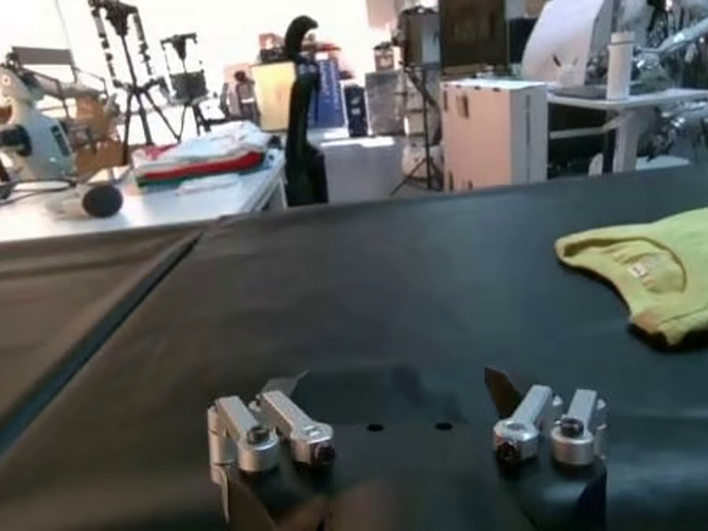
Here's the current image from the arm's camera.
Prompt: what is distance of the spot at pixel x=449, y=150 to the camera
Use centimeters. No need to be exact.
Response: Estimated at 194 cm.

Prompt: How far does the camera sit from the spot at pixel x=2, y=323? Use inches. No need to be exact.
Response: 20 in or so.

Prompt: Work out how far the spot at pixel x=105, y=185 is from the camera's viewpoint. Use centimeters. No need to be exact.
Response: 87 cm.

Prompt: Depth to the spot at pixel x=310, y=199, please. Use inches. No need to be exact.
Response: 82 in, roughly.

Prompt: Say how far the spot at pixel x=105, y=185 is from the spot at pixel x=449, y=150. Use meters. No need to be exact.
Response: Around 1.40 m.

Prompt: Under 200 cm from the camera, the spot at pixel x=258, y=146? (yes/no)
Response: yes

